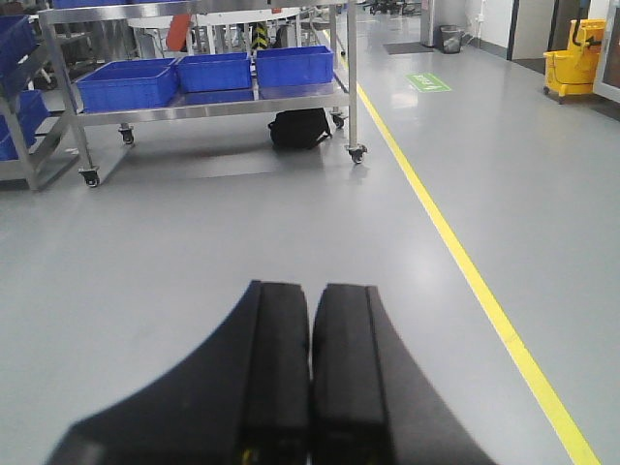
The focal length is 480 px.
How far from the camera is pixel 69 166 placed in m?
2.748

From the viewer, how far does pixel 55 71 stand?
86.99 inches

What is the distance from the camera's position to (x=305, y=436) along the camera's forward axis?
0.077m

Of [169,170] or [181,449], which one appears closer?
[181,449]

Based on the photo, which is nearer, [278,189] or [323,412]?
[323,412]

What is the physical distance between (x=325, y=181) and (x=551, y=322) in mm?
1222

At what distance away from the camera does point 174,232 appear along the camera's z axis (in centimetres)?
200.7

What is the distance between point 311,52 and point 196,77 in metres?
0.716

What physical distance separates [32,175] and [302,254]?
1.508 m

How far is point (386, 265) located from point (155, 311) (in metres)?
0.800

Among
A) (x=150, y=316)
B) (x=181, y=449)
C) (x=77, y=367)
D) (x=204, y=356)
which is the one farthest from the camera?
(x=150, y=316)

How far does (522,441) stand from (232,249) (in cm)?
114.9

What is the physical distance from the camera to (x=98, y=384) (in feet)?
4.244

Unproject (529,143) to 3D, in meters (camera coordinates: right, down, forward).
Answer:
(1.280, -0.377, 2.723)

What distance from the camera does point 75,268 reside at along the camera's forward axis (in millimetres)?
1798

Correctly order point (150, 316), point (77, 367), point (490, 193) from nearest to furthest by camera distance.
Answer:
1. point (77, 367)
2. point (150, 316)
3. point (490, 193)

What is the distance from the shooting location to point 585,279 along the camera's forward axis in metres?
1.611

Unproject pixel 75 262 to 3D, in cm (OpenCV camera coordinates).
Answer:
(-86.4, 19.6, 184.1)

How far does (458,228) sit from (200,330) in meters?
1.090

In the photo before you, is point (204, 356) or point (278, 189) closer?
point (204, 356)

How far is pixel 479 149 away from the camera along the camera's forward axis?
8.786 feet

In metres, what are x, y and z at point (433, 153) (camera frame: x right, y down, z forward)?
(0.729, -0.317, 2.660)

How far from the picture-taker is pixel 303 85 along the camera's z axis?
267.0 cm
